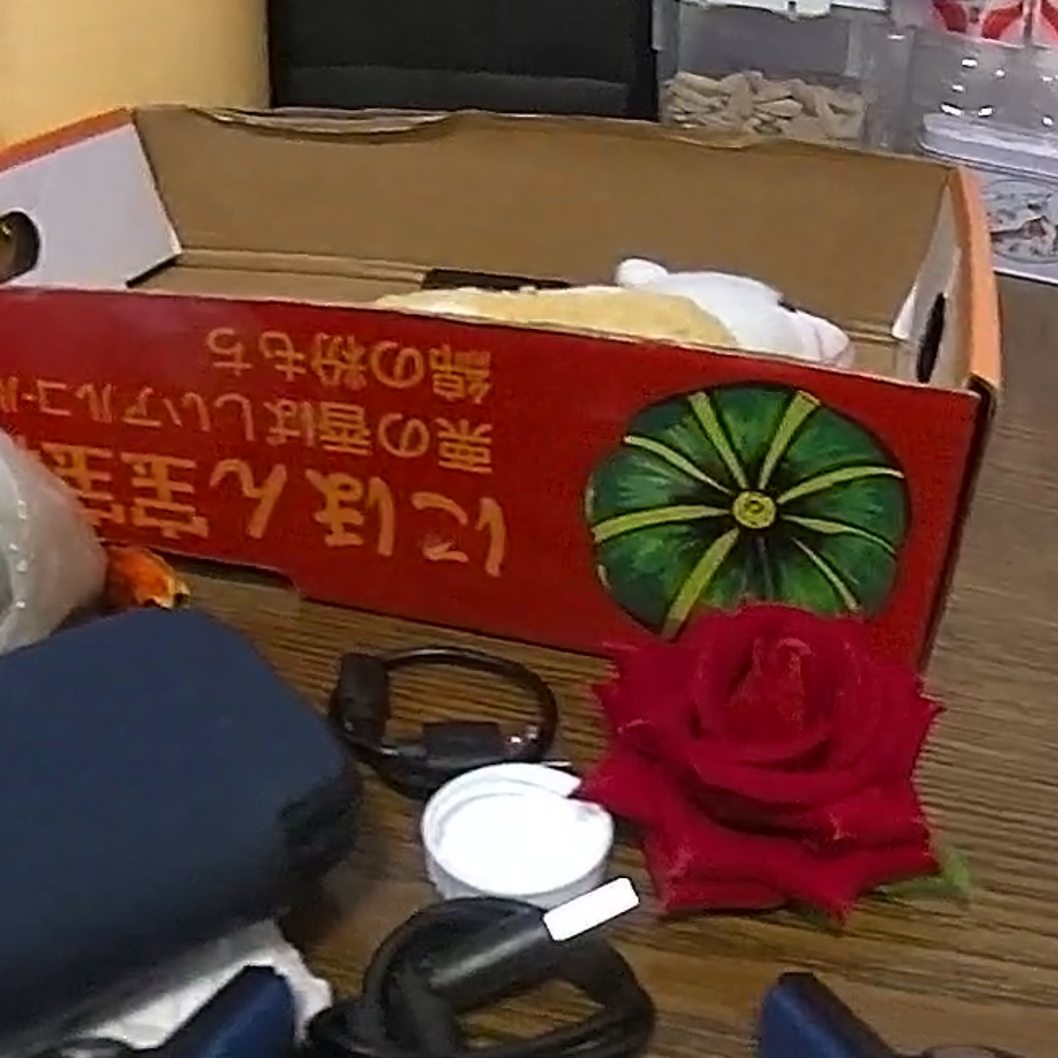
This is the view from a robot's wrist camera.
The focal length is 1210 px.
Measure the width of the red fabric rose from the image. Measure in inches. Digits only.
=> 2
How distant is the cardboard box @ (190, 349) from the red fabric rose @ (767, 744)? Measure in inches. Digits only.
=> 5
